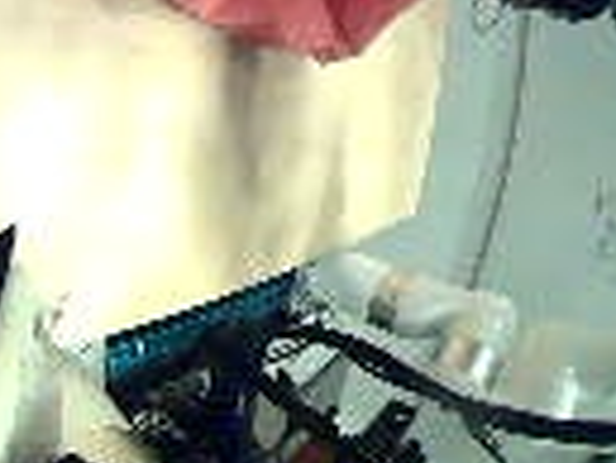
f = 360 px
Please report the distance between the lens and the point at x=131, y=341. [mm] Leave out the unit.

354

Please report the distance between the lens and the point at x=107, y=140. [mm] Leave out the unit.

212

Please report the distance between the lens and the point at x=241, y=11. [mm] Leave out the unit.

226

Please report the distance between the lens and the point at x=341, y=21. [mm] Leave out the unit.

278

